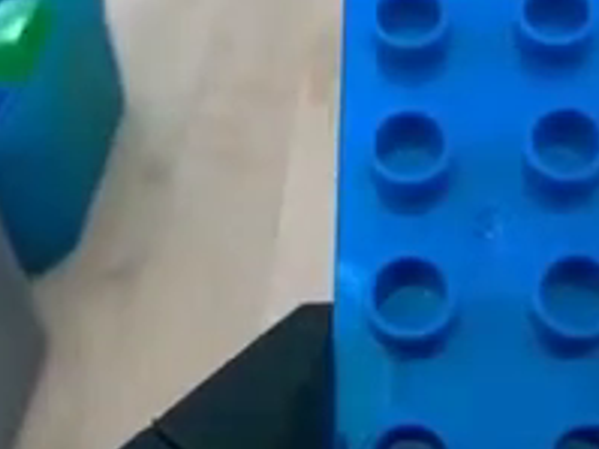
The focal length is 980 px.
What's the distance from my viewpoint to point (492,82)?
~0.107 m

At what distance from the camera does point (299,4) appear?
~0.445 m

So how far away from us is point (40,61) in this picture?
~0.324 m

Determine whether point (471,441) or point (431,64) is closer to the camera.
point (471,441)

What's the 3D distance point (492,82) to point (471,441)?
~0.040 m

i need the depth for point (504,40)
~0.110 m

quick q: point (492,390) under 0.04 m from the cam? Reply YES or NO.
NO

